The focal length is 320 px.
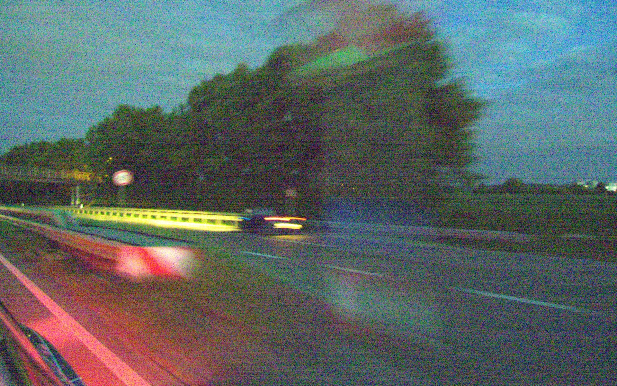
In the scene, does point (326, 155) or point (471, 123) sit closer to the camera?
point (471, 123)

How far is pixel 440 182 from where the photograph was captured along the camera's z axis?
1671 cm

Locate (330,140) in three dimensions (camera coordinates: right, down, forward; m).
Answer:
(1.70, -3.11, 20.12)

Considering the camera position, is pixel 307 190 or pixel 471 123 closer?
pixel 471 123

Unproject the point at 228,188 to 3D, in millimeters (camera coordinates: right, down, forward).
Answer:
(-6868, -343, 29367)

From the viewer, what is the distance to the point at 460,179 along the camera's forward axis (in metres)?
16.3

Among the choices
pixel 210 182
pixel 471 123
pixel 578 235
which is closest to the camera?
pixel 578 235

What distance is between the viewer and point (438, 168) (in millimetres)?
17394

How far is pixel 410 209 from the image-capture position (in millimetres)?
17774

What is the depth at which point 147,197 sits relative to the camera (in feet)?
137

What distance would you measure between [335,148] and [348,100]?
16.0 metres

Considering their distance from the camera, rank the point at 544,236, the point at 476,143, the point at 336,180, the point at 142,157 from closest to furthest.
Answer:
the point at 544,236, the point at 476,143, the point at 336,180, the point at 142,157

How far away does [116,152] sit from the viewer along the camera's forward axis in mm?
40924

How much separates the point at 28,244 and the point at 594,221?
20.9m

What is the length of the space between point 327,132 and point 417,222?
6989 millimetres

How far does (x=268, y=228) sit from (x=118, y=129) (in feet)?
113

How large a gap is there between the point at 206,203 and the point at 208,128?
7762 mm

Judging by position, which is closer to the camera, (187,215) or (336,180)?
(336,180)

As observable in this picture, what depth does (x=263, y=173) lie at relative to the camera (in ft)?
81.7

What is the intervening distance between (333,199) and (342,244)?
9.55 metres

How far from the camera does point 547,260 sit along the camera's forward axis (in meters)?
9.74

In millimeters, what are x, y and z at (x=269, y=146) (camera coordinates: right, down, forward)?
(-2762, -3504, 25530)

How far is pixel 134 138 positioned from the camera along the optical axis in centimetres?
3954
